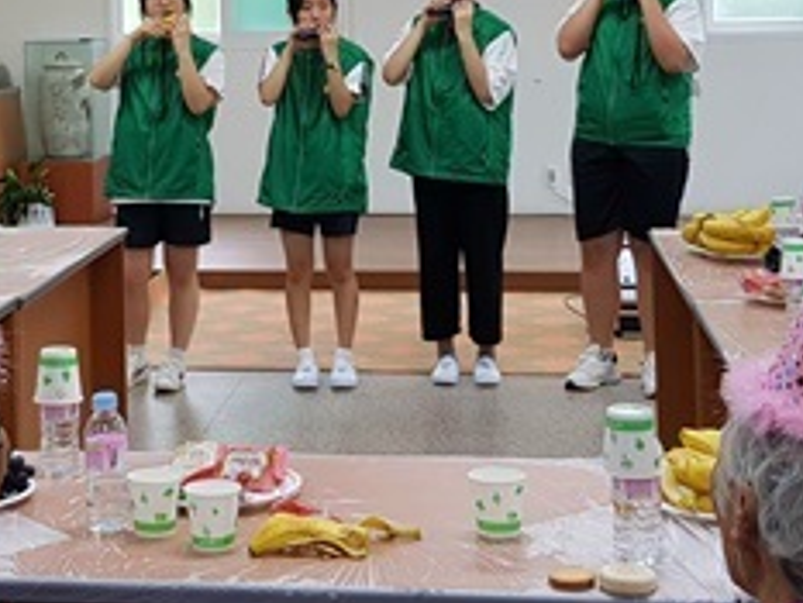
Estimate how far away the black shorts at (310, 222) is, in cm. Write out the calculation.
Edges: (271, 223), (358, 225)
Real size ≈ 31.4 cm
Apparent size = √((358 - 271)² + (225 - 223)²) = 87 px
Focal length ≈ 1590 px
Depth = focal length × real size / apparent size = 1590 × 31.4 / 87 = 573.9 cm
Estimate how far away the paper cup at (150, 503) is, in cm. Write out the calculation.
Edges: (153, 467), (153, 538)
Real size ≈ 9.4 cm
Apparent size = 538 - 467 = 71 px
Depth = focal length × real size / apparent size = 1590 × 9.4 / 71 = 210.5 cm
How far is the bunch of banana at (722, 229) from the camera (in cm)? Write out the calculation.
Edges: (682, 239), (774, 229)
Real size ≈ 24.1 cm
Apparent size = √((774 - 682)² + (239 - 229)²) = 93 px
Depth = focal length × real size / apparent size = 1590 × 24.1 / 93 = 412.0 cm
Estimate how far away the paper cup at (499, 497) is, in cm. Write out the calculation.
Edges: (495, 464), (495, 540)
Real size ≈ 9.9 cm
Apparent size = 540 - 464 = 76 px
Depth = focal length × real size / apparent size = 1590 × 9.9 / 76 = 207.1 cm
